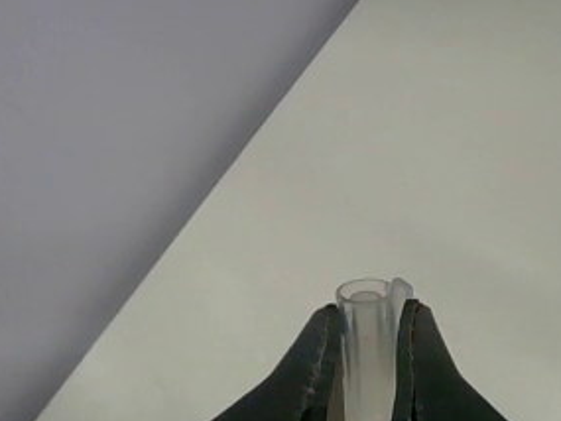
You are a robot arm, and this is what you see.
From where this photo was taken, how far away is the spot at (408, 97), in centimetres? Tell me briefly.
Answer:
The camera is 59.6 cm from the spot at (408, 97).
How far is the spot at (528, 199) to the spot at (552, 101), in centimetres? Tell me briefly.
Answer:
~7.9 cm
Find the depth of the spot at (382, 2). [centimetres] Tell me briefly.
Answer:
Estimated at 69.9 cm.
